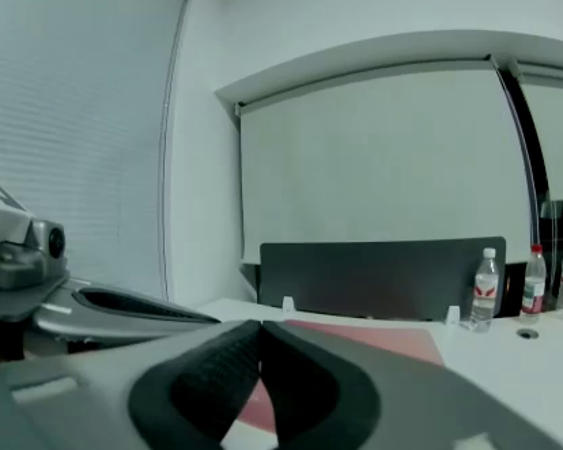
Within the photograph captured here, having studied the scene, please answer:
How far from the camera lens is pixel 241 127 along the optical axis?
1005 millimetres

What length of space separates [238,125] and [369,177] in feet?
2.485

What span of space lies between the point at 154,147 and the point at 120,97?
0.697 ft

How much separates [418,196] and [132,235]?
100.7 cm

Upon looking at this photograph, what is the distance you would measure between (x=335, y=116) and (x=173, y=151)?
0.682m

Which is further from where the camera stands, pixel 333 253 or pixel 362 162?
pixel 362 162

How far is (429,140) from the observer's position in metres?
0.670

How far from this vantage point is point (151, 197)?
623mm

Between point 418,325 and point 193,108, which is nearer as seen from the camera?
point 418,325

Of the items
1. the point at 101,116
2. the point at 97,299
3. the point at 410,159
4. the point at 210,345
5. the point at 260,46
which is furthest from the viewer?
the point at 260,46

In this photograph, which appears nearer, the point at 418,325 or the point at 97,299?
the point at 97,299

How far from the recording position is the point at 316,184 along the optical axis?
859mm

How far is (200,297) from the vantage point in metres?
0.799

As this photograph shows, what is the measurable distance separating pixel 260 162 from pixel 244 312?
2.213ft

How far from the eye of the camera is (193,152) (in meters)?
0.780

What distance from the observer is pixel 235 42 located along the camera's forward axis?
849 millimetres

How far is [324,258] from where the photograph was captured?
66.3cm

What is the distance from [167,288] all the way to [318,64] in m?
1.096

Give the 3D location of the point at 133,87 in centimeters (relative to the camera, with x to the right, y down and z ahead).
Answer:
(-50.7, -48.3, 52.6)

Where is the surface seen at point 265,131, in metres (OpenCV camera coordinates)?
(-0.072, -0.461, 0.947)

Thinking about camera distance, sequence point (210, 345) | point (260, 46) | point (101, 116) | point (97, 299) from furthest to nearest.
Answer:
point (260, 46)
point (101, 116)
point (97, 299)
point (210, 345)

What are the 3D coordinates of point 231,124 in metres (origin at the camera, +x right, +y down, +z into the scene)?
(-0.261, -0.544, 1.013)

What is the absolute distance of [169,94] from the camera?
0.663 meters
